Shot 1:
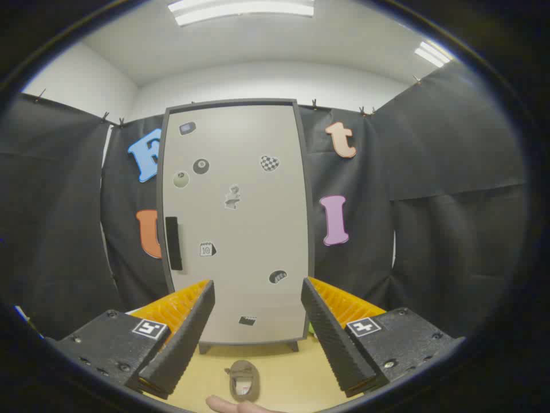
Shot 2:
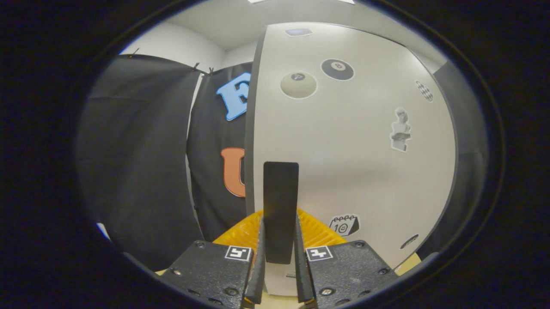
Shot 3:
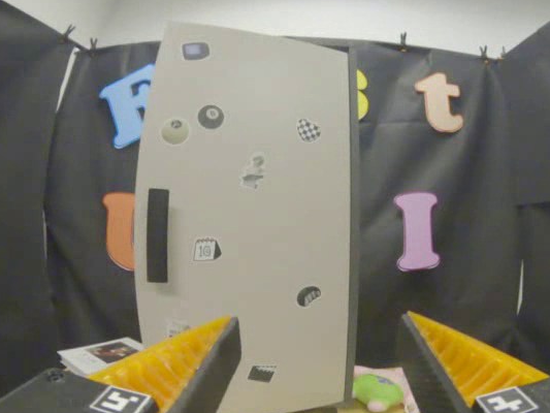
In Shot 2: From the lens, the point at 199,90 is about 34 in away.
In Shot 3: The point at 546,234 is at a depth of 38 in.
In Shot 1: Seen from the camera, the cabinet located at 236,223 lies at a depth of 18 in.
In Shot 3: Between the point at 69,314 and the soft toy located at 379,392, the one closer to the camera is the soft toy located at 379,392.
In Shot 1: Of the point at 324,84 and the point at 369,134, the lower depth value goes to the point at 369,134.
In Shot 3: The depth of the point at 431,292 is 46 in.
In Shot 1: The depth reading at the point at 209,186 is 18 in.
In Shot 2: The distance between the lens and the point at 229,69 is 32 in.
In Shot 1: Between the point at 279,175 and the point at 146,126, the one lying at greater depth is the point at 146,126.
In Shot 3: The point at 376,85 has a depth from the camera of 49 in.
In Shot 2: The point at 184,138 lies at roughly 31 in from the camera.
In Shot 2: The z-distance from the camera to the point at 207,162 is 33 in.
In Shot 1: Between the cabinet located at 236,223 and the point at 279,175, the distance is 7 in.
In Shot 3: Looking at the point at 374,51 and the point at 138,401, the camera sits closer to the point at 138,401.
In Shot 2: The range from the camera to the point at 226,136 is 32 in.
